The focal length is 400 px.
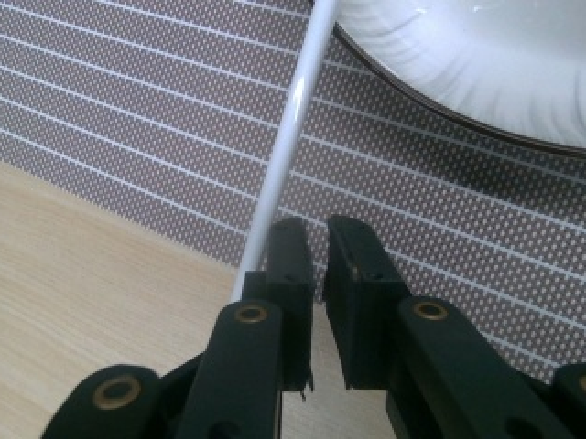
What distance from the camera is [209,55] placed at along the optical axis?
145 millimetres

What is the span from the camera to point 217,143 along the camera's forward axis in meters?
0.143

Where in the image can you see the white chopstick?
(286, 152)

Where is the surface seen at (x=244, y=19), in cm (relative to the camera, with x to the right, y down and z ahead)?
(-1.7, -7.2, 14.1)

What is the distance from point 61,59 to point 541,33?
0.172 m

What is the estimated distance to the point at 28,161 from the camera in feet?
0.537

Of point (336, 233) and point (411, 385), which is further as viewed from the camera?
point (336, 233)

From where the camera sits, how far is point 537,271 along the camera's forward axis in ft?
0.385

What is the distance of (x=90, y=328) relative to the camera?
15.5 centimetres

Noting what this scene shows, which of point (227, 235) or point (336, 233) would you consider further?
point (227, 235)

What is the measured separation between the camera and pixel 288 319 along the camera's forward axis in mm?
75

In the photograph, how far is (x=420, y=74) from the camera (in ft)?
0.339

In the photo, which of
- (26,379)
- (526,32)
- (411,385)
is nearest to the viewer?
(411,385)

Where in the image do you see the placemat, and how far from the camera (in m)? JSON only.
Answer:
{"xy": [119, 117], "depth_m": 0.153}

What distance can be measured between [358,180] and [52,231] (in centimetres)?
12.5

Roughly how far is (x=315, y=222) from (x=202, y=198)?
43mm

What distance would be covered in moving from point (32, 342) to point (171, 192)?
9.0 centimetres

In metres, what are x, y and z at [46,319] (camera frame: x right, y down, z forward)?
(-0.102, 0.041, 0.160)

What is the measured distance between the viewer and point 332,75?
133 mm
